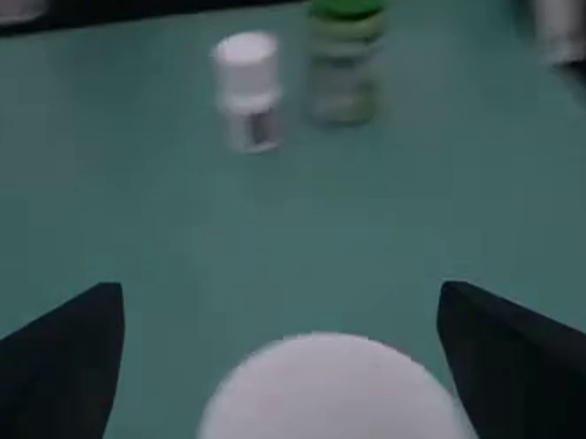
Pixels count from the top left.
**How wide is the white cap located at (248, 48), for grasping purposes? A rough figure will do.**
34 millimetres

